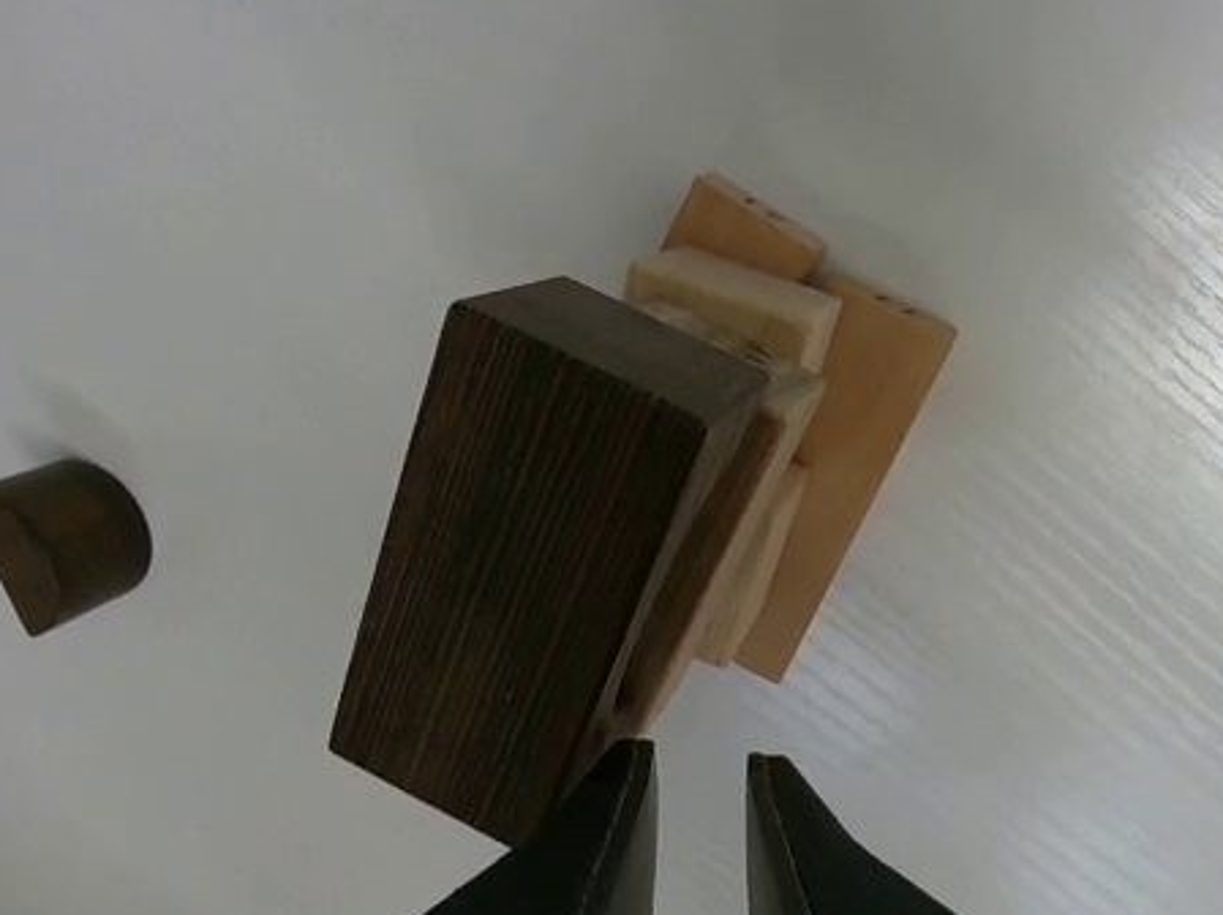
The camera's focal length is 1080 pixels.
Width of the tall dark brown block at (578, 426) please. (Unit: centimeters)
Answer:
Approx. 3.1 centimeters
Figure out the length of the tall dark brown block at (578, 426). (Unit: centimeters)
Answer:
Approx. 6.4 centimeters
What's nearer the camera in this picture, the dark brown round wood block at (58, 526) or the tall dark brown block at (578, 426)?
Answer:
The tall dark brown block
